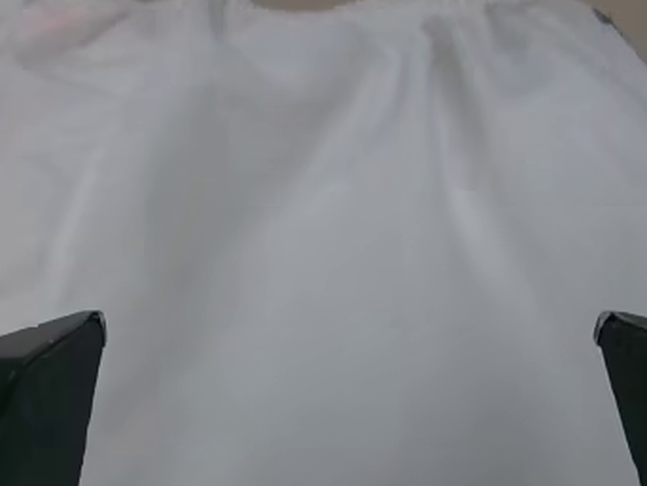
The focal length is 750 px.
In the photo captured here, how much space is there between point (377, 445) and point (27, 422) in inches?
4.43

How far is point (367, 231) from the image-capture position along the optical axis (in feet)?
0.711

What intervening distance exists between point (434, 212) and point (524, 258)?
1.15 inches

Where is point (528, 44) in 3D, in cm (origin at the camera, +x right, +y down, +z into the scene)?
(7.3, -7.1, 27.8)

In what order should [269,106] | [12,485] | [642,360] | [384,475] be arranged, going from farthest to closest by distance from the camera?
[269,106] → [384,475] → [642,360] → [12,485]

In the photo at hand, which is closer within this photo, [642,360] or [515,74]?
[642,360]

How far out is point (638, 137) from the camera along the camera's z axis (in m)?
0.245

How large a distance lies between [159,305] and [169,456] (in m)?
0.044

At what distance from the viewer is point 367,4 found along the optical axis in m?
0.292

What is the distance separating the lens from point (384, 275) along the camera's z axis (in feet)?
0.677

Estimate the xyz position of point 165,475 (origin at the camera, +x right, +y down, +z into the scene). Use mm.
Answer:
(-35, 52, 162)

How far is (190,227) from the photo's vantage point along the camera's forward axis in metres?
0.214

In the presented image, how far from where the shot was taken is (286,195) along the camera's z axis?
225 millimetres

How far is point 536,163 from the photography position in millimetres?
237

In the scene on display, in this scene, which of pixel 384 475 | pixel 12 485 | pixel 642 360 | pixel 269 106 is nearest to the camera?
pixel 12 485

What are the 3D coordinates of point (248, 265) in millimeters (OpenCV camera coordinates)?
(-21, 6, 207)

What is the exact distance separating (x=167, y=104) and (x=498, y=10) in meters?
0.131

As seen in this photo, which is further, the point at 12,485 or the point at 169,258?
the point at 169,258

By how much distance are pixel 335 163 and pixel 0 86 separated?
0.391 ft

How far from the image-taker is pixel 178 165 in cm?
23.0

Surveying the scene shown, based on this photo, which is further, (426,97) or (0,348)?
(426,97)

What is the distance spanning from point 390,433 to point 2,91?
175 millimetres

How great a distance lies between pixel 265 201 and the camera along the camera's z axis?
0.731 feet
